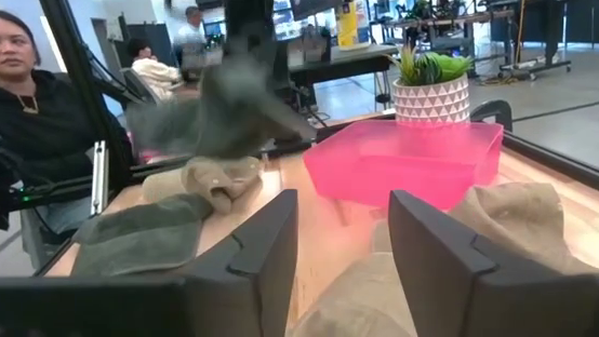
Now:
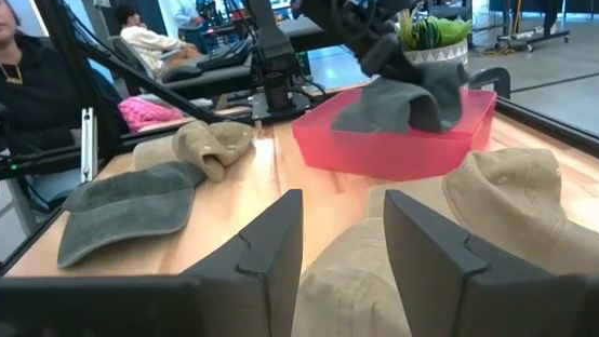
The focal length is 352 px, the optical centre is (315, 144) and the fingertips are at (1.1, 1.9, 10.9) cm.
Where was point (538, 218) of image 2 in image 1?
[540, 254]
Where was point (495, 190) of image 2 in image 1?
[496, 225]
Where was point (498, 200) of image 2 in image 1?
[500, 235]
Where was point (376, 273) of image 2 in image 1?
[381, 309]
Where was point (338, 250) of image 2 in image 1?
[344, 284]
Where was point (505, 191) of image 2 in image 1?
[506, 226]
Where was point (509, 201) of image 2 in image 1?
[511, 236]
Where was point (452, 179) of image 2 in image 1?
[454, 214]
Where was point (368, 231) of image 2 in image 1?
[373, 266]
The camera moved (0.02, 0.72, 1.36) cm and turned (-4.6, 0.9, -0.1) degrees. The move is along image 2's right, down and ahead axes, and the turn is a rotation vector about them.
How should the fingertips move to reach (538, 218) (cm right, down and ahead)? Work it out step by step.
Same point in image 1: (540, 254)
Lens distortion: small
Without the rotation = (540, 254) rotated by (4.6, -0.9, 0.1) degrees = (527, 223)
Disparity in x = 527 - 538 = -11 px
Pixels from centre = 527 - 315 = 212 px
Depth = (focal length × move right - pixels from centre × move ahead) / disparity = (352 × 0.02 - 212 × 1.36) / (-11) = (7.04 - 288.32) / (-11) = -281.28 / (-11) = 25.6 cm
Right of the camera ≈ 16.5 cm
Down from the camera ≈ 5.4 cm
Offset = (right, down, depth) - fingertips = (16.5, 5.4, 25.6) - (1.1, 1.9, 10.9) = (15.4, 3.5, 14.7) cm
Between the fingers? no
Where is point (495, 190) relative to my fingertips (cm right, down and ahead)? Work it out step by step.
Same point in image 1: (496, 225)
Lens distortion: small
Without the rotation = (496, 225) rotated by (4.6, -0.9, 0.1) degrees = (486, 196)
Disparity in x = 486 - 495 = -9 px, too small to triangulate
Depth ≈ 27.8 cm
Right of the camera ≈ 14.4 cm
Down from the camera ≈ 3.7 cm
Offset = (right, down, depth) - fingertips = (14.4, 3.7, 27.8) - (1.1, 1.9, 10.9) = (13.3, 1.8, 16.9) cm
Between the fingers? no
